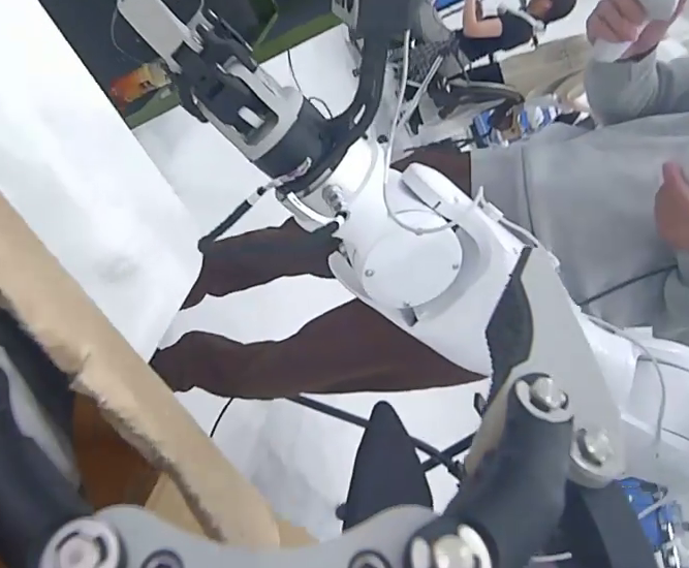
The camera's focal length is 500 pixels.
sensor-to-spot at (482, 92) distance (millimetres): 3251
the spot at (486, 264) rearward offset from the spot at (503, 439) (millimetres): 306
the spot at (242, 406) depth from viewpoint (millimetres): 1505
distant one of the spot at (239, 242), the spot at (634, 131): spot at (239, 242)
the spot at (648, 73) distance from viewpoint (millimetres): 681
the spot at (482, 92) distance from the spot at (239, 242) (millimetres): 2752
